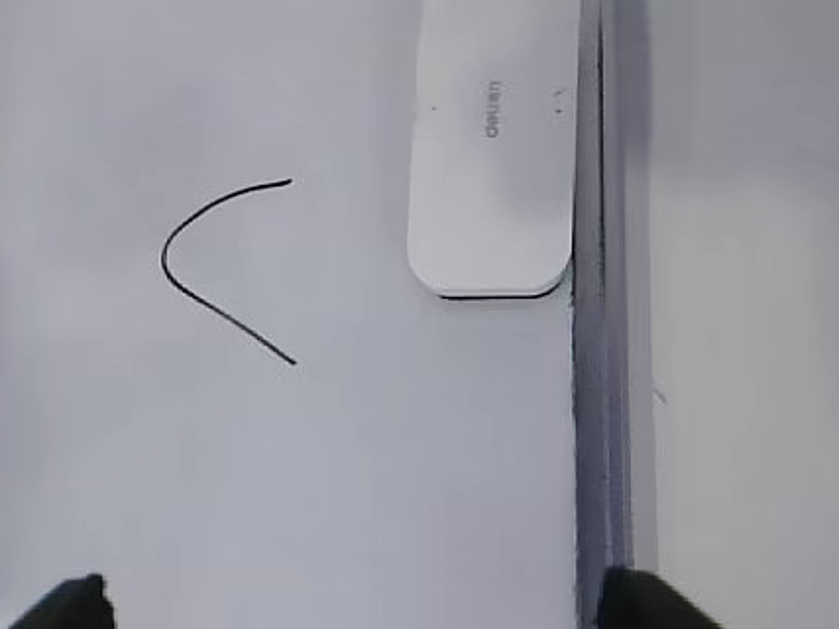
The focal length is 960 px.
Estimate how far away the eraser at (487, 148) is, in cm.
37.1
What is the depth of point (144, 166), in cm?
43.1
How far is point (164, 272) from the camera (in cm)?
42.1
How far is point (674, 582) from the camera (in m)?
0.364
